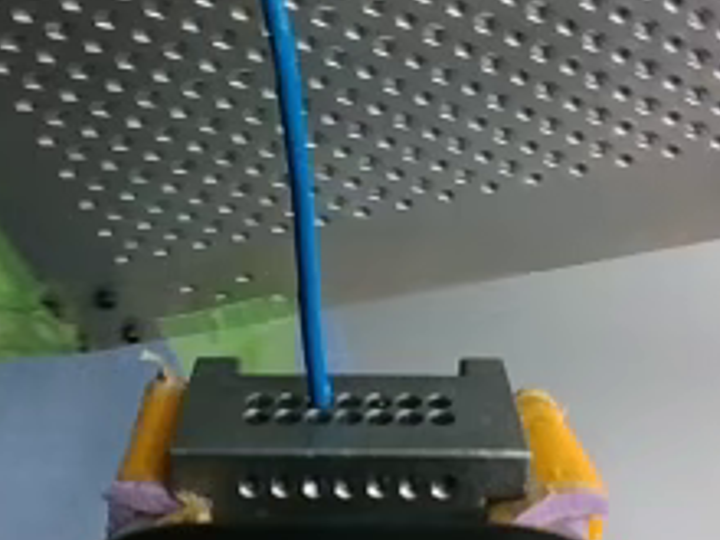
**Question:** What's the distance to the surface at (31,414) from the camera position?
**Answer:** Approx. 66.0 centimetres.

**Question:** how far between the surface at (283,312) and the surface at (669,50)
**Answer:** Approx. 22.9 centimetres.

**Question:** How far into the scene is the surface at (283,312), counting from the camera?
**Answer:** Approx. 51.4 centimetres.

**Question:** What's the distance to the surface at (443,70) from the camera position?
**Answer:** Approx. 40.7 centimetres.

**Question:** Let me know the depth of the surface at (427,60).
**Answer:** Approx. 39.5 centimetres.

